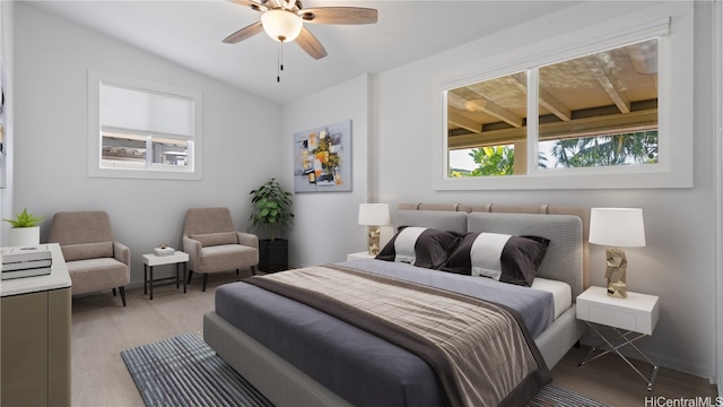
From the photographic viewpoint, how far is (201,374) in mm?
2301

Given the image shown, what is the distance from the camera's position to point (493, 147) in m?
3.44

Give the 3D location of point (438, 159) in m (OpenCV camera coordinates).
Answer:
(0.83, -0.47, 3.73)

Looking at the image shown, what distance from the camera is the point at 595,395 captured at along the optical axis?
207cm

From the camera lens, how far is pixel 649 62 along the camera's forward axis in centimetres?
255

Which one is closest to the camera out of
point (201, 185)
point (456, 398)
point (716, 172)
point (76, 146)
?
point (456, 398)

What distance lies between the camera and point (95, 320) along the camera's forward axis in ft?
10.8

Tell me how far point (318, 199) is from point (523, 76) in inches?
122

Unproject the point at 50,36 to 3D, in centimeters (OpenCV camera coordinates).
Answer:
(-351, -188, 390)

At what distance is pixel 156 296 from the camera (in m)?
4.07

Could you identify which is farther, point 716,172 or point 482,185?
point 482,185

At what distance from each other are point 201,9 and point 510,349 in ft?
13.1

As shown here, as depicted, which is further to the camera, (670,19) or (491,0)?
(491,0)

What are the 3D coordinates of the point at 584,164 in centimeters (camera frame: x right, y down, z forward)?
(183, -32, 284)

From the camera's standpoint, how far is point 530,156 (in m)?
3.12

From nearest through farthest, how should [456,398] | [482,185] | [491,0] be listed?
[456,398] < [491,0] < [482,185]

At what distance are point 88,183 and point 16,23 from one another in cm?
180

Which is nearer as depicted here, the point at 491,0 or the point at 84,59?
the point at 491,0

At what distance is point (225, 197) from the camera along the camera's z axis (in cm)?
527

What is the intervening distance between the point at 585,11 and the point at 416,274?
248cm

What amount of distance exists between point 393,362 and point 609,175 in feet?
7.66

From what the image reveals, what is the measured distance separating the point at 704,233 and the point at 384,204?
2.66 m

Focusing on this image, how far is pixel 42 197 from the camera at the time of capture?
12.7ft
